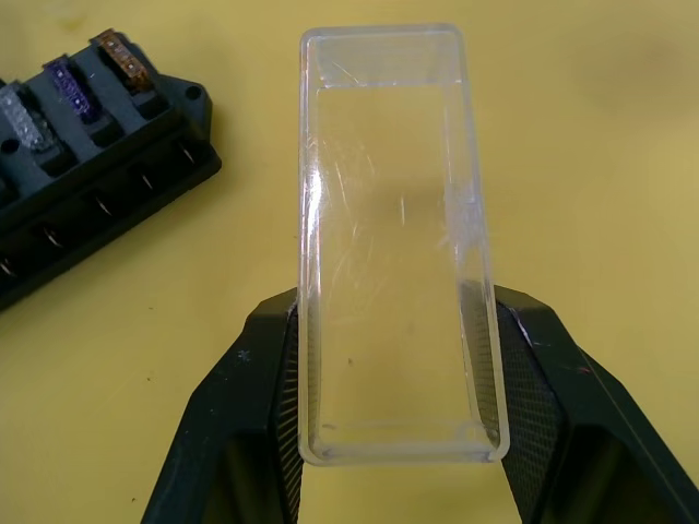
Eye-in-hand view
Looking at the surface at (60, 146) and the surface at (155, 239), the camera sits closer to the surface at (60, 146).
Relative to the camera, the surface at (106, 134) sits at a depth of 11.7 cm.
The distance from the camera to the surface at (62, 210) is 12.1 cm.
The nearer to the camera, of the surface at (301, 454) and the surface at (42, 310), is the surface at (301, 454).
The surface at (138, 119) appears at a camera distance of 12.0 cm.
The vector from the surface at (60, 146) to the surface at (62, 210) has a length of 1.8 cm.
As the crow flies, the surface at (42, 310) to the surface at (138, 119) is 7.0 cm.
